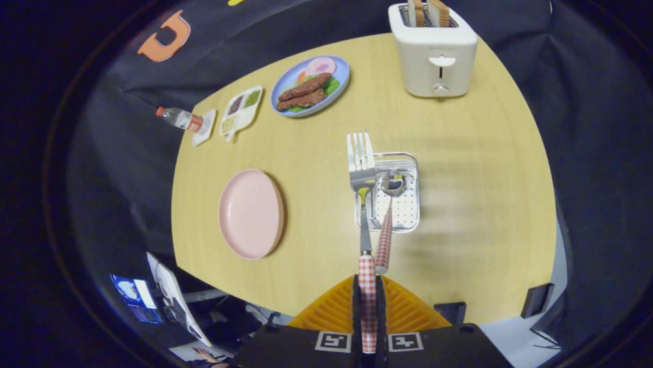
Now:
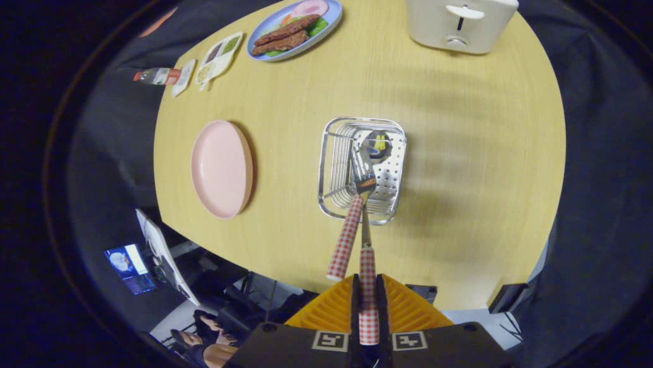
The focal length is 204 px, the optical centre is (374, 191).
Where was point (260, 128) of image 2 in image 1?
[288, 180]
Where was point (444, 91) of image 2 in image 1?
[439, 135]
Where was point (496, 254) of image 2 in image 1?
[512, 263]
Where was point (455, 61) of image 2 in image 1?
[443, 106]
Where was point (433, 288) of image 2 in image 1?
[461, 303]
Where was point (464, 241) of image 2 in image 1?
[481, 256]
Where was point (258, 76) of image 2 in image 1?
[284, 130]
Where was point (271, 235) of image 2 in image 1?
[300, 274]
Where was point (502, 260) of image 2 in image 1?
[519, 268]
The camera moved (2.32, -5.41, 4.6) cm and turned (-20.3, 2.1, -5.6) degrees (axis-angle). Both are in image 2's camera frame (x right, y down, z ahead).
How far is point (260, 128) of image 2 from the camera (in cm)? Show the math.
Match in image 1: (288, 180)
Lens distortion: too large to triangulate
Depth by eye ≈ 29.4 cm
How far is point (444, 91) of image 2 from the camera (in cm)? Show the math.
Match in image 1: (439, 135)
Lens distortion: too large to triangulate
Depth by eye ≈ 23.5 cm
